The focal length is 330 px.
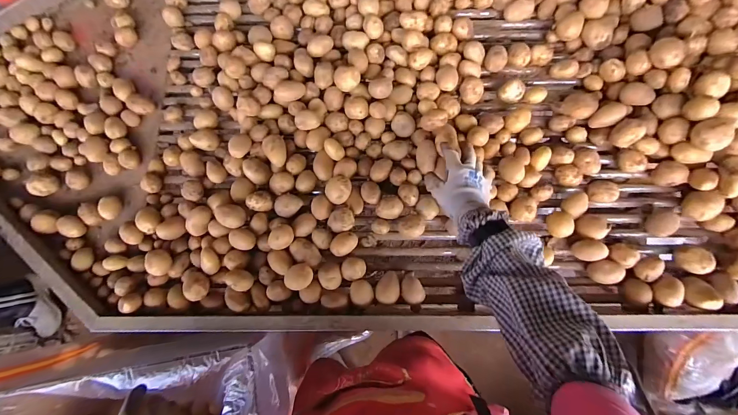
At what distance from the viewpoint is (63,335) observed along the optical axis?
147.7cm

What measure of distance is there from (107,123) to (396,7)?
0.714 m

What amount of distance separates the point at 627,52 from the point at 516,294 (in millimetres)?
625

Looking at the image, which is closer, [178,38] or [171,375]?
[171,375]

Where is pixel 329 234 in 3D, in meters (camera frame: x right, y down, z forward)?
(-0.076, 0.052, 0.626)

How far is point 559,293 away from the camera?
1.192ft

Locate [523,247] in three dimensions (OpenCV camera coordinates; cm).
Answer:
(21.5, 5.6, 45.5)

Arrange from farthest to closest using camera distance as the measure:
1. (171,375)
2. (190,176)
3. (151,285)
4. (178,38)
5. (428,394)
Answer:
(178,38), (190,176), (151,285), (171,375), (428,394)

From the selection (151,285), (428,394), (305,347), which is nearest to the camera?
(428,394)

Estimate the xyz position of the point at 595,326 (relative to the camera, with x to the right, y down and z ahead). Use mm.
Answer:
(239, 125, 344)

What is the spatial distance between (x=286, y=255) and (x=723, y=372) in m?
1.500

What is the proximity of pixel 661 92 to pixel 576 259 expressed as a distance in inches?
14.83

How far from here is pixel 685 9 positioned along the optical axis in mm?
636

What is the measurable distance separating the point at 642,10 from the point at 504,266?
0.701m

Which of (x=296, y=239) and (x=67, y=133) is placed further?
(x=67, y=133)

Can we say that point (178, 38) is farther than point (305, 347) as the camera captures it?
No

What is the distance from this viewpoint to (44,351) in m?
0.990

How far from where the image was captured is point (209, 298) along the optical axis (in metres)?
0.614

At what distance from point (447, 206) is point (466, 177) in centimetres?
5.9

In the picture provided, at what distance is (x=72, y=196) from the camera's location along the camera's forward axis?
749 mm

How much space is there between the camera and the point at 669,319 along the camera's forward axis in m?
0.567

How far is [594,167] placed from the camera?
64.1 centimetres

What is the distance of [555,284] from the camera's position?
36.8cm
